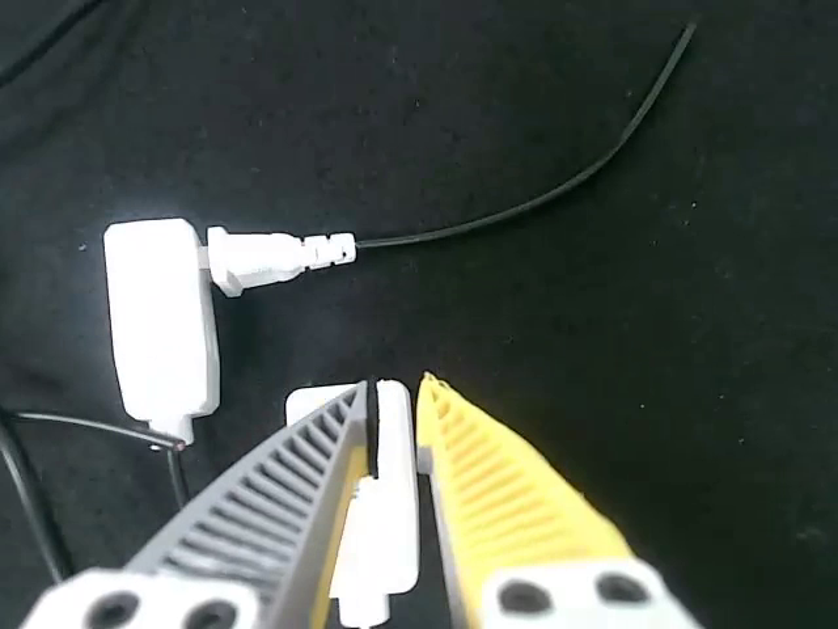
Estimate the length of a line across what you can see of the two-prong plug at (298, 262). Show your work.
Physical span ≈ 3.9 cm
Edges: (208, 262), (348, 262)
Span in pixels = 348 - 208 = 140 px
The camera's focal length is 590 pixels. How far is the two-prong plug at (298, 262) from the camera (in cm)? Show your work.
Distance from the camera = focal length * physical span / span in pixels = 590 * 3.9 / 140 = 16.4 cm
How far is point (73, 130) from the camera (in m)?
0.197
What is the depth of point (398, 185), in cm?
18.4
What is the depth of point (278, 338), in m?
0.175
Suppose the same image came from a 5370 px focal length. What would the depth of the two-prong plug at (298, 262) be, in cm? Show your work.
Distance from the camera = focal length * physical span / span in pixels = 5370 * 3.9 / 140 = 149.6 cm
